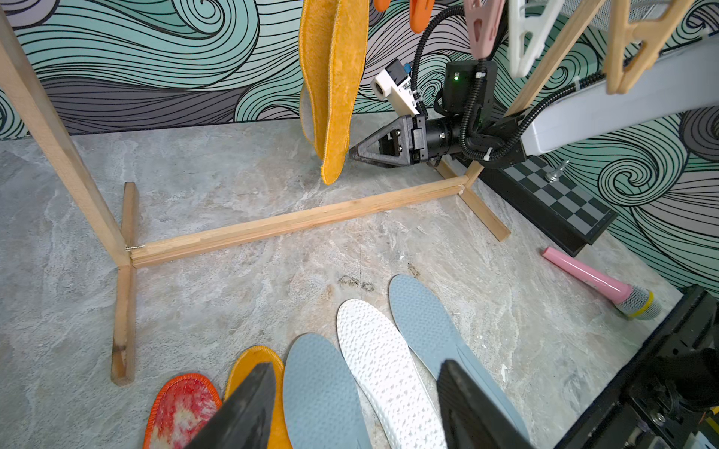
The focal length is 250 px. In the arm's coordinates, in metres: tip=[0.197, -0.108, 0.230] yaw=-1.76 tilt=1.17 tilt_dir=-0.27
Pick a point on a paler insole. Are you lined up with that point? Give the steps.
Paler insole: at (375, 351)
Spot straight below the gripper: (316, 423)
Error right in the picture ≈ 0.069 m
Error up in the picture ≈ 0.071 m
Picture right, in the arm's axes = (cos(yaw), sin(yaw)) = (cos(-1.76), sin(-1.76)) = (-0.188, -0.982)
Picture up, in the arm's axes = (-sin(yaw), cos(yaw)) = (0.982, -0.188)
Move = error right × picture right + error up × picture up = 0.069 × (-0.188, -0.982) + 0.071 × (0.982, -0.188) = (0.057, -0.081) m
Target = tip + move = (0.197, -0.108) + (0.057, -0.081) = (0.254, -0.189) m
Distance to move = √(0.057² + (-0.081)²) = 0.099 m
Lined up (within 0.02 m)? 0.099 ≥ 0.02, so no
